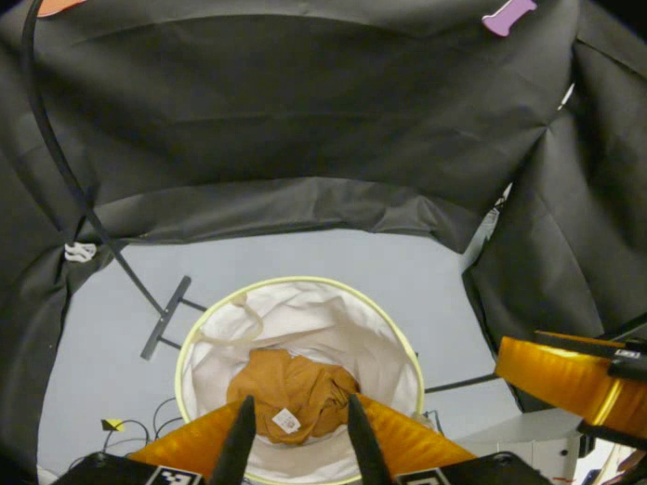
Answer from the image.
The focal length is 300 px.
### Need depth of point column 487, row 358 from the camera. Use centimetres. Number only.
73.5

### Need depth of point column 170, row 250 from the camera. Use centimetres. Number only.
91.6

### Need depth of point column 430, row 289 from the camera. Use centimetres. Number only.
89.4

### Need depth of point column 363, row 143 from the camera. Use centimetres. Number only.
71.8

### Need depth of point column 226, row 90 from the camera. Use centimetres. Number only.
52.9

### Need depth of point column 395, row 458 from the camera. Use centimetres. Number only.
7.8

